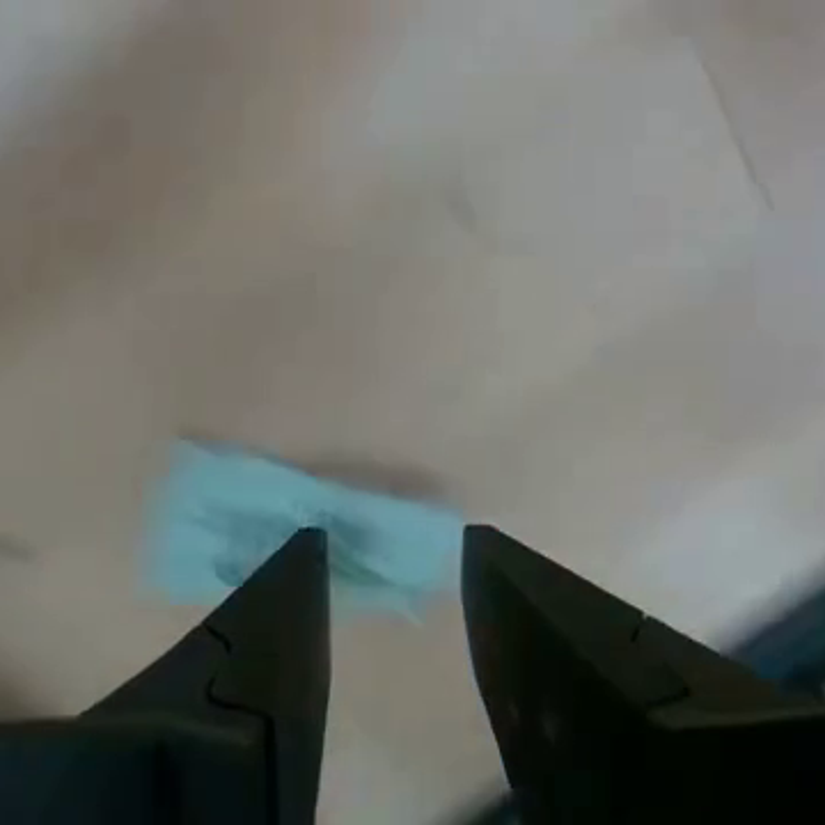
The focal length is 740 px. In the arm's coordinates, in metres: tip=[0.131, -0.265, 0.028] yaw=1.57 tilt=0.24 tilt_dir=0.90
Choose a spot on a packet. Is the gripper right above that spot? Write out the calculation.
Packet: at (269, 523)
Where the gripper would land: (333, 415)
Offset right in the picture ~ -0.014 m
Offset up in the picture ~ -0.023 m
Picture right, in the arm's axes = (cos(yaw), sin(yaw)) = (cos(1.57), sin(1.57)) = (0.001, 1.000)
Picture up, in the arm's axes = (-sin(yaw), cos(yaw)) = (-1.000, 0.001)
Move = offset right * picture right + offset up * picture up = -0.014 * (0.001, 1.000) + (-0.023) * (-1.000, 0.001) = (0.023, -0.014) m
New position = tip + move = (0.131, -0.265) + (0.023, -0.014) = (0.154, -0.279) m
Length of the move = sqrt(0.023**2 + (-0.014)**2) = 0.027 m
Lined up (within 0.02 m)? 0.027 >= 0.02, so no
